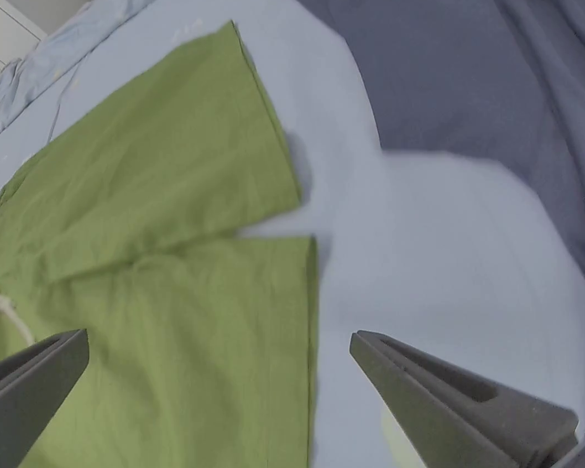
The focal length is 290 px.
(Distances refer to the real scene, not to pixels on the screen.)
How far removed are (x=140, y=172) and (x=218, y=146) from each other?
7.8 cm

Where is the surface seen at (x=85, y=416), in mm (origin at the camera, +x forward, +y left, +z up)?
(161, 143, -145)

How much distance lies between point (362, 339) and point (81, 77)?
24.35 inches

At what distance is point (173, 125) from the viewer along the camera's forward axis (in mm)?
232

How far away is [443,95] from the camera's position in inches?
6.26

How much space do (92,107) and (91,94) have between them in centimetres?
4.5

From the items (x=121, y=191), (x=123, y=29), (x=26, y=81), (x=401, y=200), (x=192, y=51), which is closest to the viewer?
(x=401, y=200)

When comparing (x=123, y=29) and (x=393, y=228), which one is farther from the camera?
(x=123, y=29)

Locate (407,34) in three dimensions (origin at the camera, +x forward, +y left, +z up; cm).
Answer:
(18.1, -9.3, 14.0)

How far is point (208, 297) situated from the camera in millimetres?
169

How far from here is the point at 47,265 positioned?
0.19 metres

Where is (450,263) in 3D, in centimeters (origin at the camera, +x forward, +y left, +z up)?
(14.1, -7.9, -1.5)

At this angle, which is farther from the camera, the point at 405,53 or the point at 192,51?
the point at 192,51

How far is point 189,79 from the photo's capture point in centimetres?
25.4

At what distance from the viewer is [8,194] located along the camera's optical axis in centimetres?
32.3

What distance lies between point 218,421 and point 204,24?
402 mm

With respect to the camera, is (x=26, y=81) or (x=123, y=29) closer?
(x=123, y=29)

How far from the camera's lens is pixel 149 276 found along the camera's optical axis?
0.618ft

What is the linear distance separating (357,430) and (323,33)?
27.9 cm

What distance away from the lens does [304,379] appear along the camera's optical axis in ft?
0.46

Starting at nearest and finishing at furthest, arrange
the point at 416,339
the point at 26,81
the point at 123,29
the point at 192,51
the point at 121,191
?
the point at 416,339 → the point at 121,191 → the point at 192,51 → the point at 123,29 → the point at 26,81

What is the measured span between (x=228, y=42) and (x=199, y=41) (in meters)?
0.05

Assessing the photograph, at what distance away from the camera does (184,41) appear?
29.3cm
